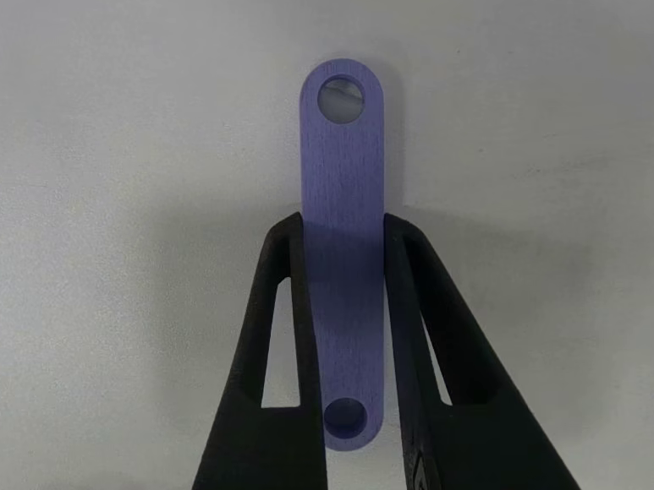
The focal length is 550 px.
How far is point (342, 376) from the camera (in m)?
0.118
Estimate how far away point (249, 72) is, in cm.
12.2
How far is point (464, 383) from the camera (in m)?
0.089
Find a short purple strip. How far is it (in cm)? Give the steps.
Pixel: (341, 168)
Edge pixels: (342, 59), (342, 450)
Size in the image = 450 − 59 = 391 px
Real size ≈ 8.4 cm
Depth = focal length × real size / size in the image = 550 × 8.4 / 391 = 11.8 cm
